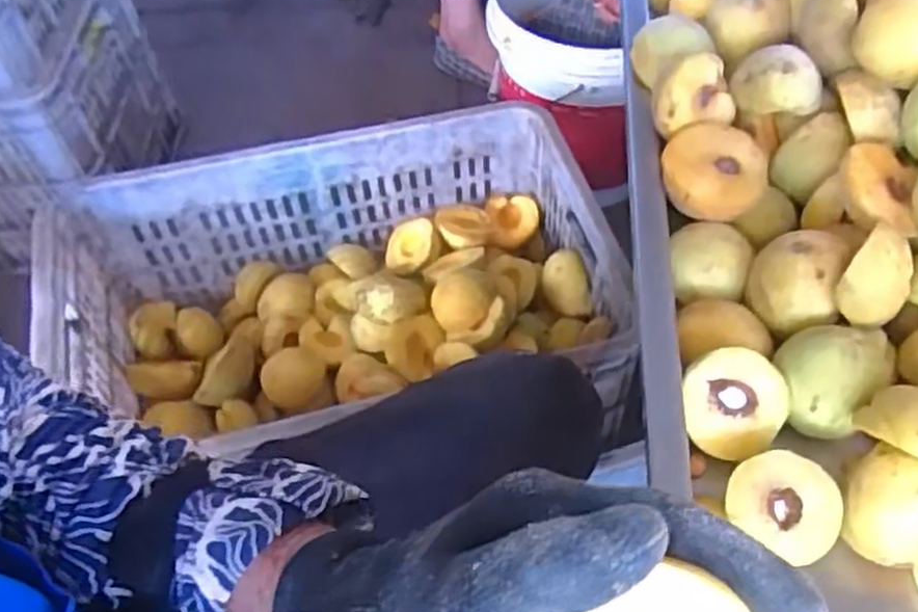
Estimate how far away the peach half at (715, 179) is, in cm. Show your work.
Edge pixels: (661, 173), (768, 173)
Physical size ~ 7.5 cm
Apparent size = 768 - 661 = 107 px
Focal length ~ 790 px
Distance from the camera = focal length * physical size / apparent size = 790 * 7.5 / 107 = 55.4 cm
